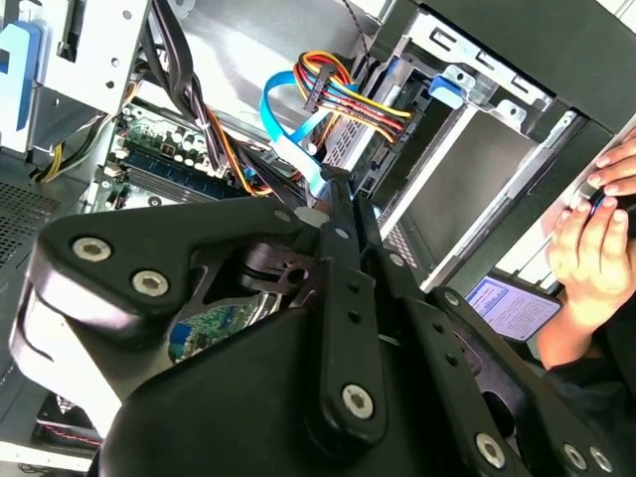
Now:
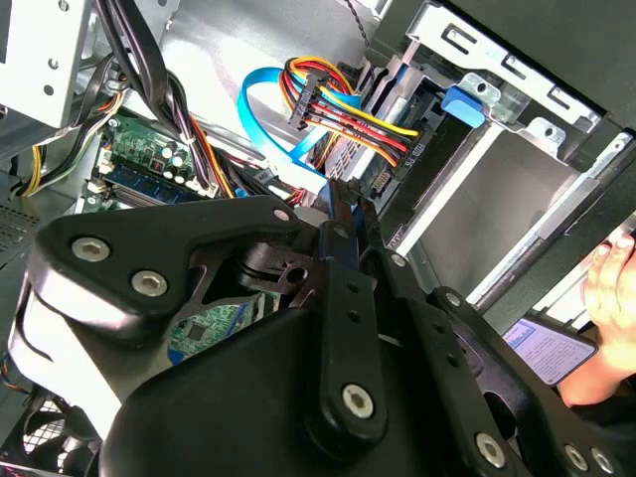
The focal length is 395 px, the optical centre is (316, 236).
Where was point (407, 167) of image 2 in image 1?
[402, 142]
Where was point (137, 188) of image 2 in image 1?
[151, 170]
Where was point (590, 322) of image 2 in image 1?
[557, 282]
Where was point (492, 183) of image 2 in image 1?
[469, 157]
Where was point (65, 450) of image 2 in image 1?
hidden
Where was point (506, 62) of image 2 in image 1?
[479, 56]
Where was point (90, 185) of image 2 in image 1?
[107, 169]
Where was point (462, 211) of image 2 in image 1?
[444, 182]
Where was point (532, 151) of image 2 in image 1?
[500, 127]
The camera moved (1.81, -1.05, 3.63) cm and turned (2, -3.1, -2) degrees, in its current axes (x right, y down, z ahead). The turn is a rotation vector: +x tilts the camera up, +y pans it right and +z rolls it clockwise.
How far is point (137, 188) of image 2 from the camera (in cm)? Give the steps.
Same point in image 1: (151, 170)
Lens distortion: small
Without the rotation = (151, 170) rotated by (-2, 3.1, 2) degrees = (178, 180)
Shift in x = 178 - 137 = 41 px
Pixels from centre = 178 - 316 = -138 px
Depth = (focal length × move right - pixels from centre × move ahead) / shift = (395 × 1.81 - (-138) × 3.63) / 41 = (714.95 - (-500.94)) / 41 = 1215.89 / 41 = 29.7 cm
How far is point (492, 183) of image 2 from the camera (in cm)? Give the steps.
Same point in image 1: (469, 157)
Lens distortion: small
Without the rotation = (469, 157) rotated by (-2, 3.1, 2) degrees = (496, 175)
Shift in y = 175 - 183 = -8 px, too small to triangulate
Depth by eye ≈ 24.6 cm
